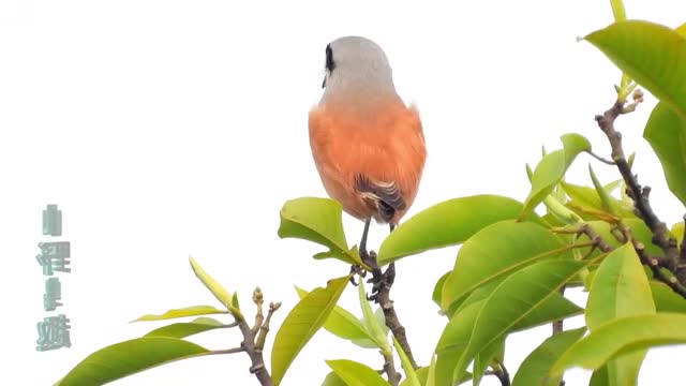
How much jaw opening does the bird at (x=367, y=136) require? Use a full sentence.
=> Measured across, the bird at (x=367, y=136) comes to 5.9 centimetres.
How far does the bird at (x=367, y=136) lie from the point of view of this shot? Use a full sentence.
=> The bird at (x=367, y=136) has a depth from the camera of 75.0 centimetres.
